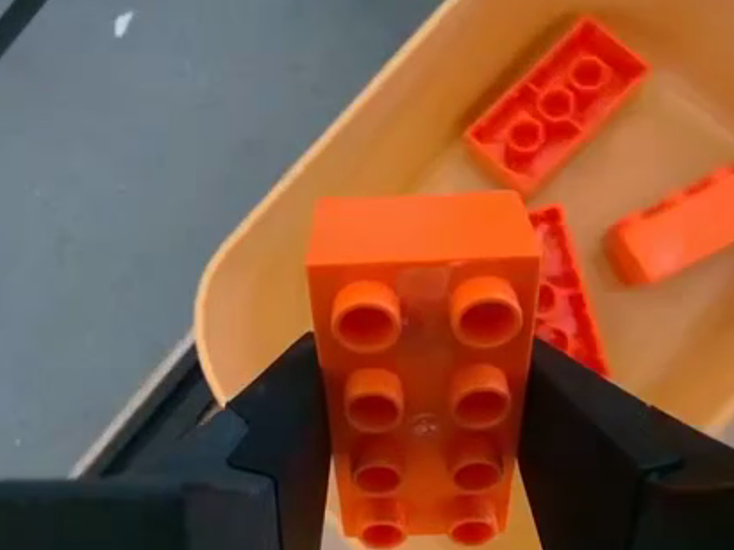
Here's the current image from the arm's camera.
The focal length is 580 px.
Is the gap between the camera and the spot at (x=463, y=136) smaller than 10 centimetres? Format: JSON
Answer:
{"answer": false}
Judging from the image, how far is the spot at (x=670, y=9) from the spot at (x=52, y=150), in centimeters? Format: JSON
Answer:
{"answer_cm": 127.8}
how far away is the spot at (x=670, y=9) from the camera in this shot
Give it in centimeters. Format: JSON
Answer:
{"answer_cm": 19.4}
